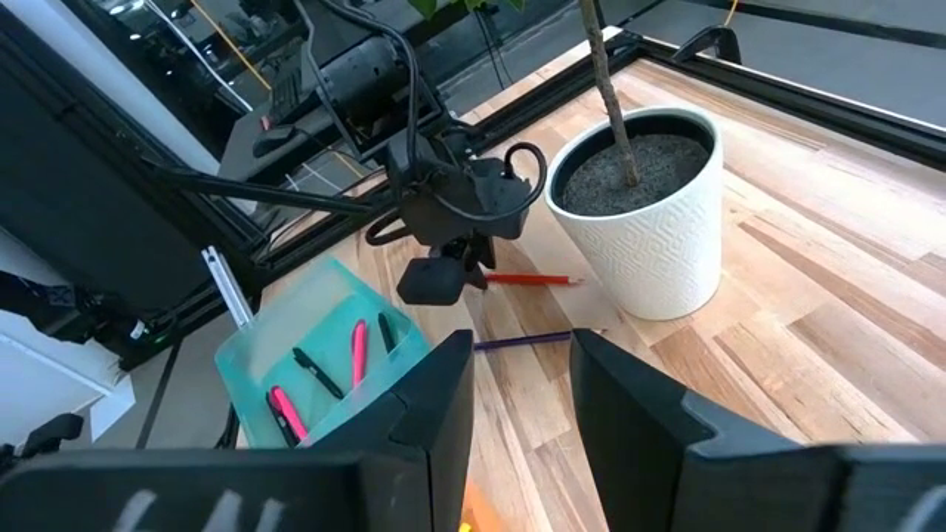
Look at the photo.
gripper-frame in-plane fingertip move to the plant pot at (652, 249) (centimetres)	right by 10.9; down by 5.1
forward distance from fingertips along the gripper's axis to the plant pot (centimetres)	22.4
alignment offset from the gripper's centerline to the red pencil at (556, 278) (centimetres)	right by 6.7; down by 13.2
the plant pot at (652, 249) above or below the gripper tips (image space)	above
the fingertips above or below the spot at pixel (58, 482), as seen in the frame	above
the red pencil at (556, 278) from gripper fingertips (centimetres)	39.9
